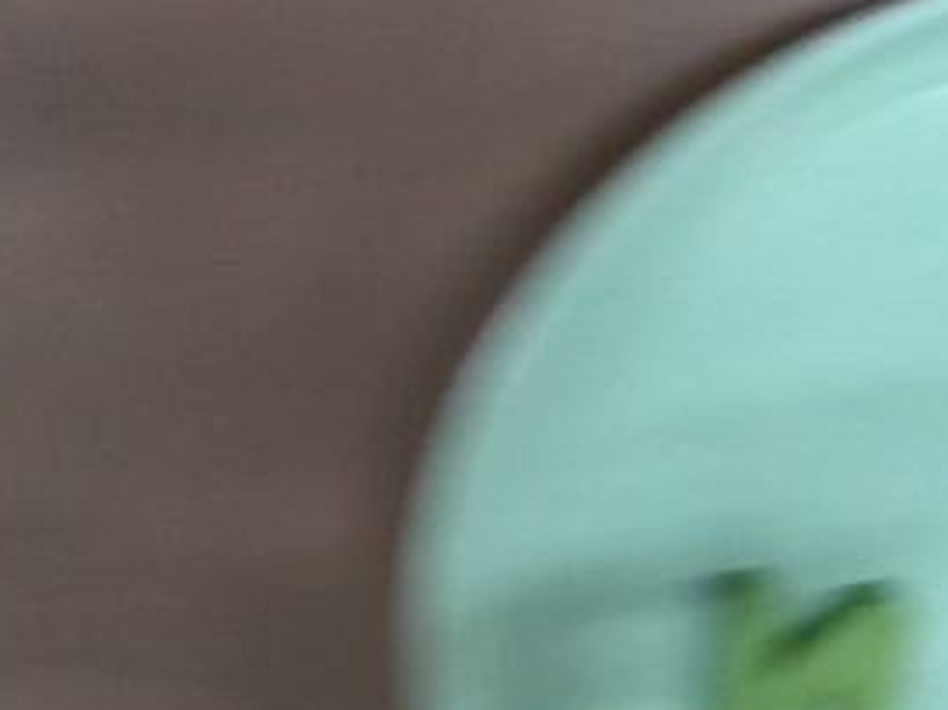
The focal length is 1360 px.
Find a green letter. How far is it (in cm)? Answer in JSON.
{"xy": [809, 662], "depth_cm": 21.8}
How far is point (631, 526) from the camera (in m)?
0.215
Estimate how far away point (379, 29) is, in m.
0.196
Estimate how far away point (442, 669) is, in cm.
20.3
